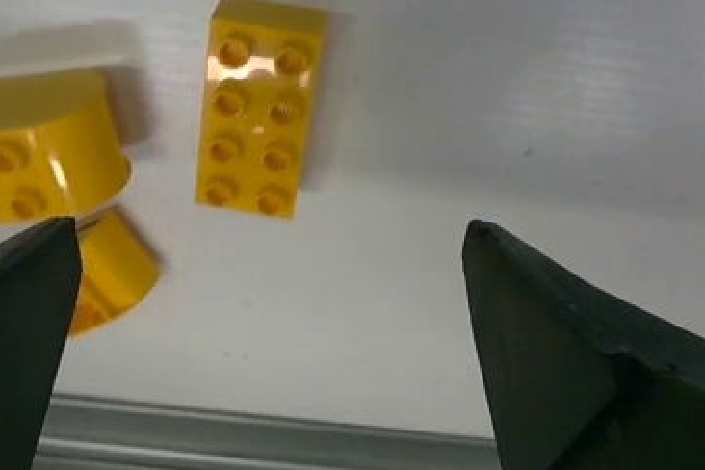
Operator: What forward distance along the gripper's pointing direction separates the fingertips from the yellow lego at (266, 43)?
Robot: roughly 2.9 inches
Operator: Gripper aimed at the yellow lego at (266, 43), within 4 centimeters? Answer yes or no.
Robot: yes
